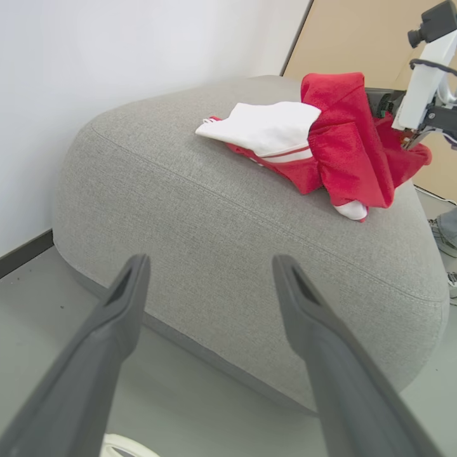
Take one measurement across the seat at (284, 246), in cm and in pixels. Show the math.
Actual size ≈ 51.0 cm
Edge pixels: (99, 115), (433, 352)
Apparent size = √((433 - 99)² + (352 - 115)²) = 410 px
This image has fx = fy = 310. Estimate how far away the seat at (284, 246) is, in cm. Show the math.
Depth = focal length · actual size / apparent size = 310 · 51.0 / 410 = 38.6 cm
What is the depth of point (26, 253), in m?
0.583
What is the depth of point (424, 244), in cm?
38.9
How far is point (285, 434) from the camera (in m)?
0.487
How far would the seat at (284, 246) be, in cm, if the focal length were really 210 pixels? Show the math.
Depth = focal length · actual size / apparent size = 210 · 51.0 / 410 = 26.1 cm
